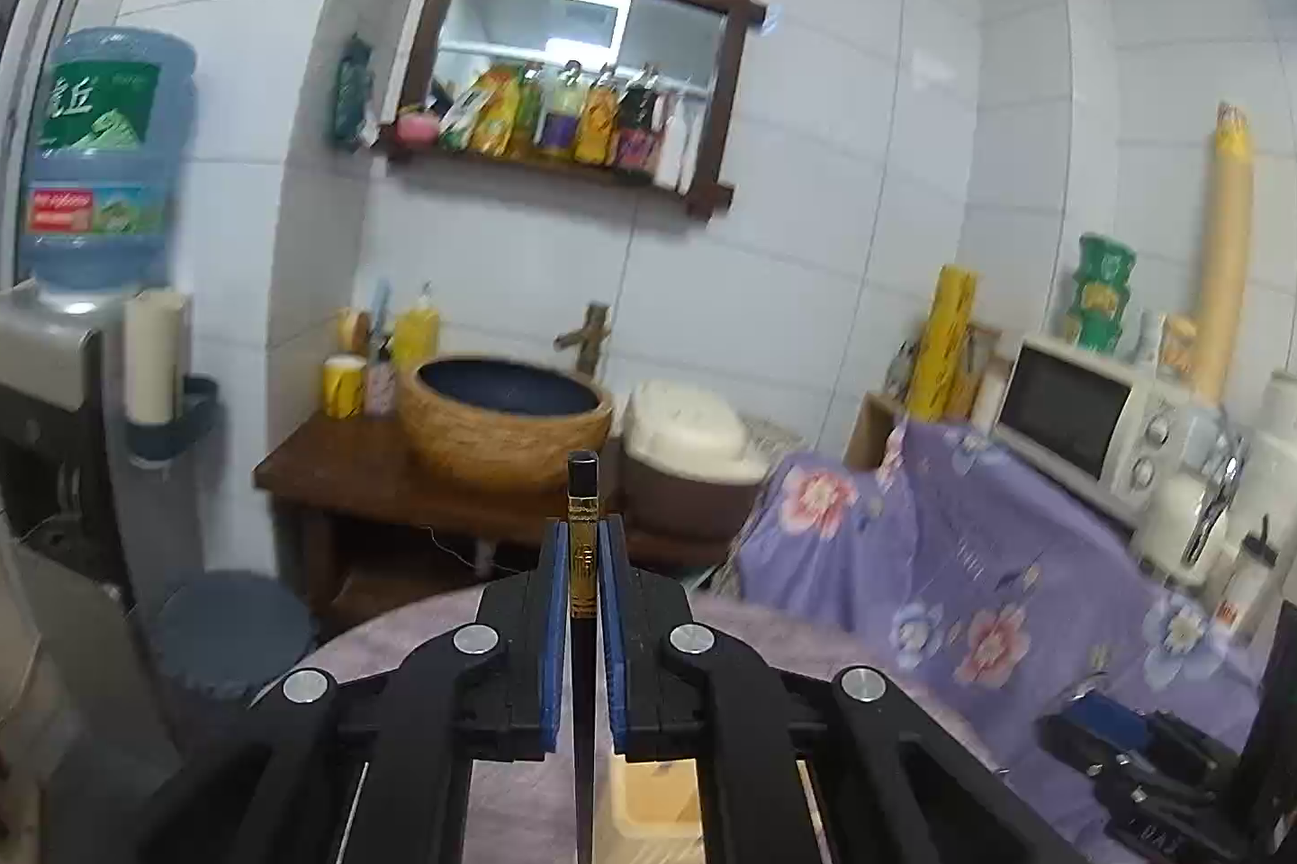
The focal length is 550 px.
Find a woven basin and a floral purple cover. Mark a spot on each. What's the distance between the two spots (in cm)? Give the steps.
Woven basin: pixel (494, 424), depth ≈ 81.0 cm
Floral purple cover: pixel (965, 570), depth ≈ 82.3 cm
Offset across the image ≈ 90.1 cm
Depth offset = 82.3 - 81.0 = 1.3 cm
Distance = sqrt(offset across the image^2 + depth offset^2) = sqrt(90.1^2 + 1.3^2) = 90.1 cm
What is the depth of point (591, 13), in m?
1.019
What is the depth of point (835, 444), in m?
1.354
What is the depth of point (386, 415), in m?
1.089
